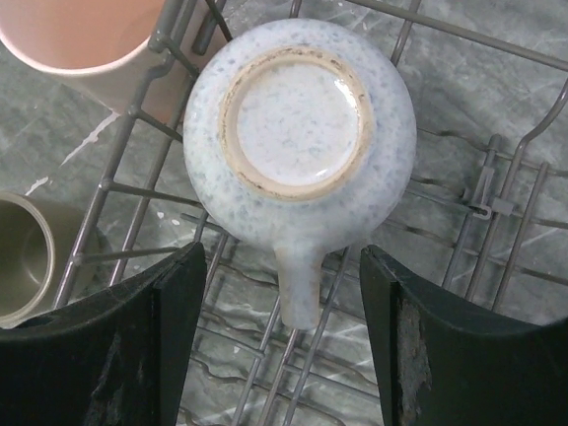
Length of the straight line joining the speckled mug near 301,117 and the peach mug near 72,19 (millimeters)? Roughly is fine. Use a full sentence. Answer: Going straight from the speckled mug near 301,117 to the peach mug near 72,19 covers 151 millimetres.
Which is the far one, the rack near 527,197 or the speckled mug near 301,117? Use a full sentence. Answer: For the rack near 527,197 versus the speckled mug near 301,117, the deeper object is the rack.
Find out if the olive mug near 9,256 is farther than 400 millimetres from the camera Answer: No.
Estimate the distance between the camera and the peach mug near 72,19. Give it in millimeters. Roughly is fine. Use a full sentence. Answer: The distance from the camera to the peach mug near 72,19 is 201 millimetres.
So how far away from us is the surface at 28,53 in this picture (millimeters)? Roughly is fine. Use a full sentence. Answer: Along the camera's viewing axis, the surface at 28,53 is 163 millimetres out.
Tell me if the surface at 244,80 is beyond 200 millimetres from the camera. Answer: No.
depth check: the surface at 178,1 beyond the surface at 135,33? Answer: No.
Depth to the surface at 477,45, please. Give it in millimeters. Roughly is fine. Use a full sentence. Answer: The camera is separated from the surface at 477,45 by 223 millimetres.
